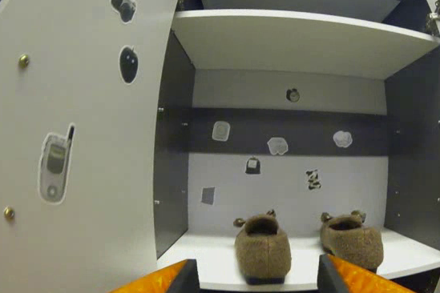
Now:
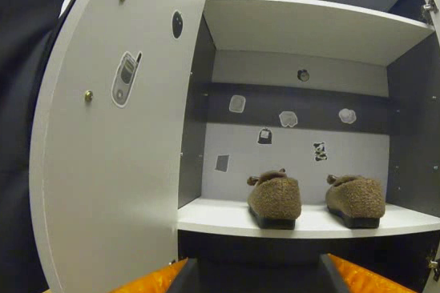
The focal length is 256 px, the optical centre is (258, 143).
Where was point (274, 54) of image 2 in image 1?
[259, 72]
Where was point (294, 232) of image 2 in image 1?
[284, 286]
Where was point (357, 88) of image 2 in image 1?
[352, 107]
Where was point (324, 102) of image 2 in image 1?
[316, 125]
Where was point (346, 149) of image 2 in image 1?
[341, 175]
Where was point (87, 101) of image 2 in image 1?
[12, 212]
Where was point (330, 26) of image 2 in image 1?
[322, 42]
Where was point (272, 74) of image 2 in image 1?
[257, 95]
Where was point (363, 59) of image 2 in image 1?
[359, 74]
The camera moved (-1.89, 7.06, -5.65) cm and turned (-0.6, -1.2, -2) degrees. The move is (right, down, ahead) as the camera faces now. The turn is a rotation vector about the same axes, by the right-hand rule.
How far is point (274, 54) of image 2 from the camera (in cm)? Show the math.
Match in image 1: (259, 72)
Lens distortion: too large to triangulate
Depth ≈ 63.7 cm
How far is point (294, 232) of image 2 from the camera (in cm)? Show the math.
Match in image 1: (284, 286)
Lens distortion: too large to triangulate
Depth ≈ 37.1 cm
